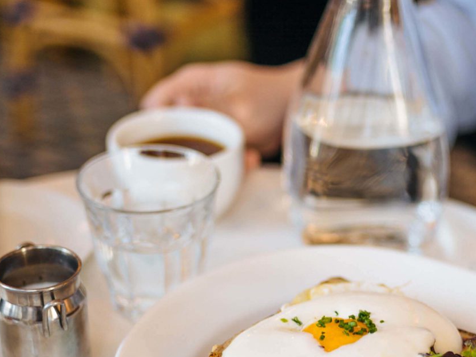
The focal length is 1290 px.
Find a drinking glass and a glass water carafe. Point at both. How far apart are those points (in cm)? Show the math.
Drinking glass: at (147, 220), depth ≈ 65.8 cm
Glass water carafe: at (368, 81), depth ≈ 73.2 cm
Offset in the image plane ≈ 14.1 cm
Depth offset = 73.2 - 65.8 = 7.4 cm
Straight-line distance = √(offset in the image plane² + depth offset²) = √(14.1² + 7.4²) = 15.9 cm
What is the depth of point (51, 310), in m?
0.602
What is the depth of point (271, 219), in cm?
79.1
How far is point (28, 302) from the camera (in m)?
0.597
